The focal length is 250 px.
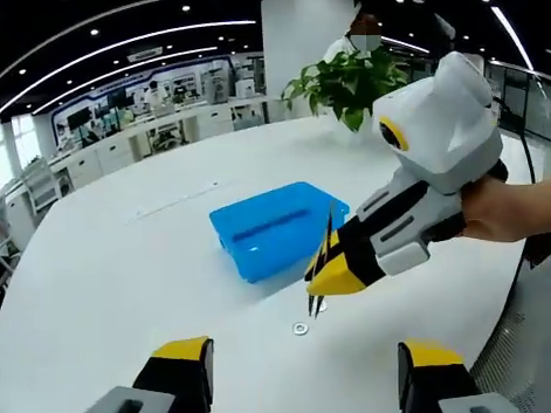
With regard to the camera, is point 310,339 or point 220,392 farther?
point 310,339

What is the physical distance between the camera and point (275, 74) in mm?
3062

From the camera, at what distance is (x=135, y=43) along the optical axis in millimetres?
3413

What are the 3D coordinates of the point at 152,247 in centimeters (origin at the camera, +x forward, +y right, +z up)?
(39.1, -21.7, -6.7)

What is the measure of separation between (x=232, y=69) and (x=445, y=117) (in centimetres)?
537.4

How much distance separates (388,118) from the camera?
130mm

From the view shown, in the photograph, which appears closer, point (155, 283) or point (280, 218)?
point (155, 283)

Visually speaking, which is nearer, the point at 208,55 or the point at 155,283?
the point at 155,283

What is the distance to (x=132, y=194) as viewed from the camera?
2.029 feet

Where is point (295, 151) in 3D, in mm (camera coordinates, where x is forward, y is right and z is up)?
(743, 59, 169)

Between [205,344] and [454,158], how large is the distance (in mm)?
157

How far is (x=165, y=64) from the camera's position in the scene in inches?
155.38

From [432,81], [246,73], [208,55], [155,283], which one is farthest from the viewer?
[246,73]

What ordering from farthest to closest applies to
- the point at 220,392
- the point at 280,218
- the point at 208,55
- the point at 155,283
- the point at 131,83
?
the point at 208,55 > the point at 131,83 > the point at 280,218 > the point at 155,283 > the point at 220,392

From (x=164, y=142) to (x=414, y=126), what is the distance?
15.755 feet

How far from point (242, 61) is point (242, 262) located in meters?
5.31

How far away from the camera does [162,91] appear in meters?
4.16

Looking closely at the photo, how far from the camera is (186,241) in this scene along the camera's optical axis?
0.39m

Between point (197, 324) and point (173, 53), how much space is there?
5.23 meters

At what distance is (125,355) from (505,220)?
1.263 feet

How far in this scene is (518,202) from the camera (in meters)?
0.10

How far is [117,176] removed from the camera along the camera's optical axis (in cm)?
82.1

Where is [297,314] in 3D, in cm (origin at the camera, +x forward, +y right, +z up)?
(24.9, 2.2, -11.6)
